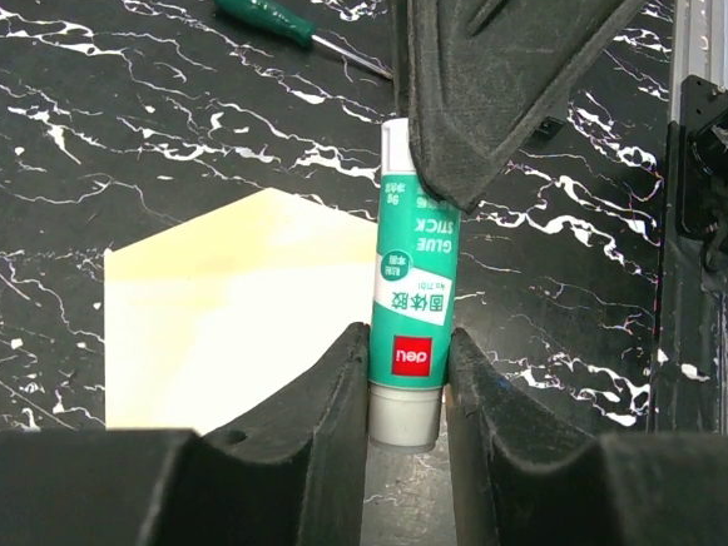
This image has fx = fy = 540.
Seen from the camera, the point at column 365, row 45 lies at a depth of 19in.
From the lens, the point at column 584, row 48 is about 4in away.
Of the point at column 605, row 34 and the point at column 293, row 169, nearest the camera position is the point at column 605, row 34.
